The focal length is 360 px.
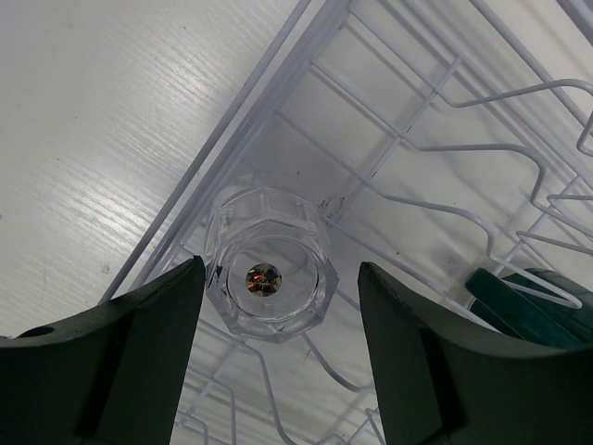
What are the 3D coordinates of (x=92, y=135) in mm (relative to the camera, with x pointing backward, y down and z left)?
(-193, -48, 109)

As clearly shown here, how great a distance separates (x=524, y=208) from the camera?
0.244m

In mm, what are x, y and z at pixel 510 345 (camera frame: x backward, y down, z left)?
(-67, 23, -40)

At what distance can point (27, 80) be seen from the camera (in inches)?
7.12

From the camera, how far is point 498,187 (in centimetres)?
23.7

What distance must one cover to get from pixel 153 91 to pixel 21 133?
0.072 meters

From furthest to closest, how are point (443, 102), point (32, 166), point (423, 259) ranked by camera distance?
point (423, 259)
point (443, 102)
point (32, 166)

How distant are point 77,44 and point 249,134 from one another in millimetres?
95

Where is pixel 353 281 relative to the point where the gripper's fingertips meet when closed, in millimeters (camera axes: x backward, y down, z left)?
(-92, 20, -45)

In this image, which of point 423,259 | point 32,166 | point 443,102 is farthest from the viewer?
point 423,259

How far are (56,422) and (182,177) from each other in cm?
15.6

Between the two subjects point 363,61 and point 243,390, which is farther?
point 243,390

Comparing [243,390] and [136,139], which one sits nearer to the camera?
[136,139]

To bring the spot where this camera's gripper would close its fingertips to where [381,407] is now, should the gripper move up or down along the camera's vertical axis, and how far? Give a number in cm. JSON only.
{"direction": "down", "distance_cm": 4.0}

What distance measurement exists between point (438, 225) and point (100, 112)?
0.212m

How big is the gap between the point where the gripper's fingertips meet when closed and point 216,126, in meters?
0.096

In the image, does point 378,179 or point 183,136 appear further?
point 378,179

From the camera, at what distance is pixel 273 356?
0.250m

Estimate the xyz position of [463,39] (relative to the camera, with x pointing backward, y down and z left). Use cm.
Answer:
(-20.5, -10.6, -9.6)

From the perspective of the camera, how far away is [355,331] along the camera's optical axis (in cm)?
25.4

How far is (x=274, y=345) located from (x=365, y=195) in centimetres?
11.8

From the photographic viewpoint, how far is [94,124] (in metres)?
0.191

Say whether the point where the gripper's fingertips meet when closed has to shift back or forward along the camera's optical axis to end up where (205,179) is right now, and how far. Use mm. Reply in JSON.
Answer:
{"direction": "forward", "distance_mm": 58}

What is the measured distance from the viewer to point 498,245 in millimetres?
250

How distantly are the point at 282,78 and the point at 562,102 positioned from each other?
17.6 centimetres

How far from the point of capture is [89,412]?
69mm

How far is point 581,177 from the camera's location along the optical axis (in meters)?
0.242
